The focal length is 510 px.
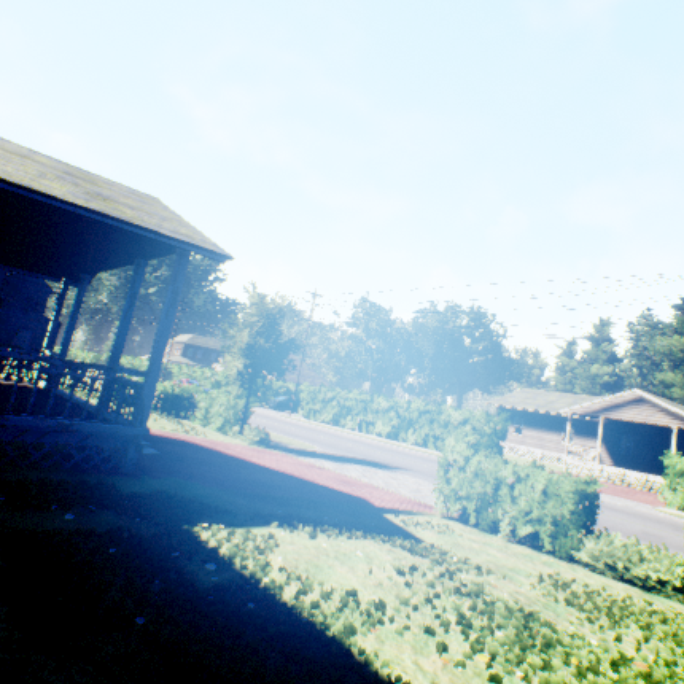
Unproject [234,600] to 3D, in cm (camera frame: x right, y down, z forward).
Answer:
(-93, 232, 491)

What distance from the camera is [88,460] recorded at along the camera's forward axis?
32.8ft

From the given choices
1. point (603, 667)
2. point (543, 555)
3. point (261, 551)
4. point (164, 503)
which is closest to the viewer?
point (603, 667)

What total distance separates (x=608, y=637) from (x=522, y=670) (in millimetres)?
3118

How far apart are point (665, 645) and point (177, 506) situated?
688cm

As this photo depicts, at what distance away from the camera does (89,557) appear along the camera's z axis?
5.47 metres

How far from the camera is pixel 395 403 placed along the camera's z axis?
39.3 meters

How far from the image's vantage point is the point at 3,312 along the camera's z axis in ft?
156

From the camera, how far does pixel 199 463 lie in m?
13.0

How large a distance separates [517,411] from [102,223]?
146 feet

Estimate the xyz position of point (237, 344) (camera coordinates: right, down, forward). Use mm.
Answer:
(-4515, 49, 23452)

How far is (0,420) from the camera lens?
8404 mm

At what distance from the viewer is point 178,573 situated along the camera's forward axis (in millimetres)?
5216

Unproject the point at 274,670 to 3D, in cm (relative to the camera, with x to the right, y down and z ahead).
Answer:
(-45, 230, 383)

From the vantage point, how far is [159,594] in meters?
4.74

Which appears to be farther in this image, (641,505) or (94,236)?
(641,505)

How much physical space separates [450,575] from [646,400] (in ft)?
112

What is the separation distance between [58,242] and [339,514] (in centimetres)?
864

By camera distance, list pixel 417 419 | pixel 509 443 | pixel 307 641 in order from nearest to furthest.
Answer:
pixel 307 641, pixel 417 419, pixel 509 443

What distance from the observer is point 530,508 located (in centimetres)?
1183

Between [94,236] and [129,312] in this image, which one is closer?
[94,236]

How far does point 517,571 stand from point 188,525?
5743 millimetres

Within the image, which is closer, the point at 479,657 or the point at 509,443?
the point at 479,657
